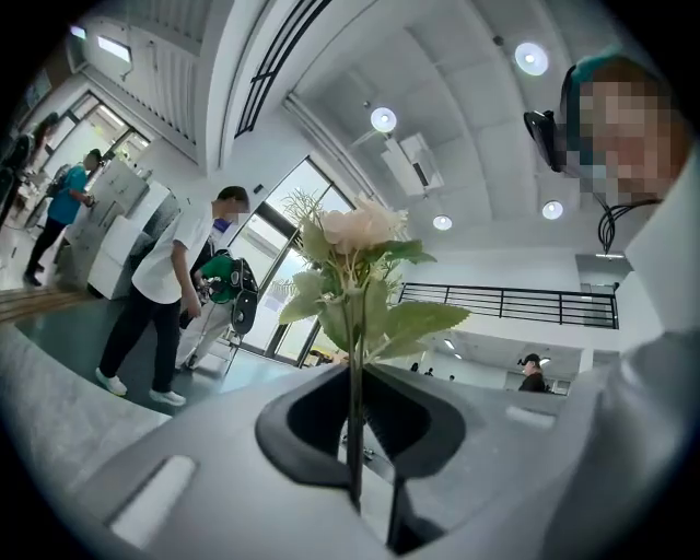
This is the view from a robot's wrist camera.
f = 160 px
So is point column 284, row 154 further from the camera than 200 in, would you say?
nope
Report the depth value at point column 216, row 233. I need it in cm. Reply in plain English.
The estimated depth of point column 216, row 233 from the camera is 215.1 cm.
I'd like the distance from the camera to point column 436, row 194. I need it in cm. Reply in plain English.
From where the picture was taken, point column 436, row 194 is about 433.4 cm away.
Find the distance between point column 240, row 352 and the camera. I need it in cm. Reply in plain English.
Looking through the camera, point column 240, row 352 is about 254.7 cm away.
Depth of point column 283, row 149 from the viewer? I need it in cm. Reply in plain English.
Seen from the camera, point column 283, row 149 lies at a depth of 276.5 cm.
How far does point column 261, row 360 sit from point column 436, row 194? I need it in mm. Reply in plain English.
The vector from point column 436, row 194 to point column 261, row 360 has a length of 6209 mm.
